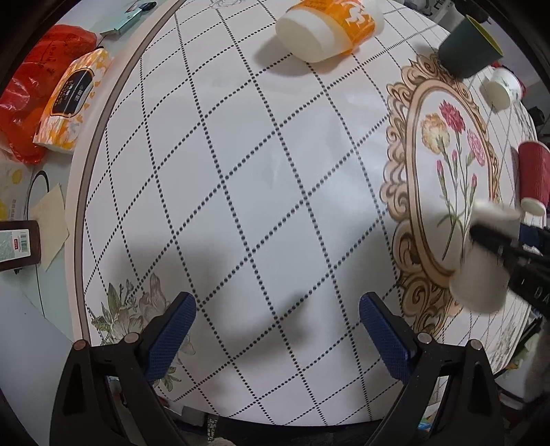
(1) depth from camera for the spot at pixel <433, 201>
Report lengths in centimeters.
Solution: 16.2 centimeters
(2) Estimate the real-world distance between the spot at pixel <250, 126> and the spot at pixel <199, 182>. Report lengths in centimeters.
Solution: 6.2 centimeters
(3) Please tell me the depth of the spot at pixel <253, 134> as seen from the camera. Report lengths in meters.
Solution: 0.160 meters
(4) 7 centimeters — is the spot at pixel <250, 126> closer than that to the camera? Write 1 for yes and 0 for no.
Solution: 0
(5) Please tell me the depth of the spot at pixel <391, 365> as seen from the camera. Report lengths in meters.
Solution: 0.067 meters
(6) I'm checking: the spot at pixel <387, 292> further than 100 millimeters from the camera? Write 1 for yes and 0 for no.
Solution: 1
